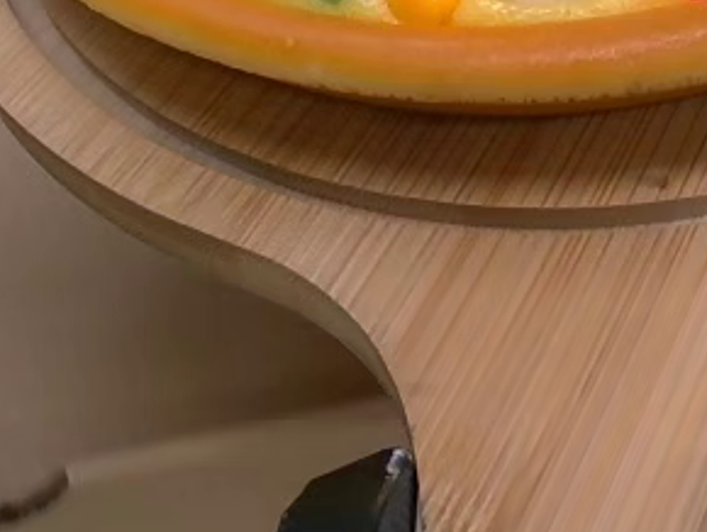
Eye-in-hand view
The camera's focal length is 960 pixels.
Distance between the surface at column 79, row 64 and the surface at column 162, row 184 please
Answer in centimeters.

approximately 2.7 centimeters

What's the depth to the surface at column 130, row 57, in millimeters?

approximately 140 millimeters

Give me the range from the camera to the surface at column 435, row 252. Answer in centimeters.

approximately 11.4 centimeters

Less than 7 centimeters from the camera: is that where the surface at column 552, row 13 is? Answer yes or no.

no

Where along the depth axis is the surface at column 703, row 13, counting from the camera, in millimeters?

approximately 100 millimeters

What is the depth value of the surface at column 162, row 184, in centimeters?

approximately 12.8 centimeters

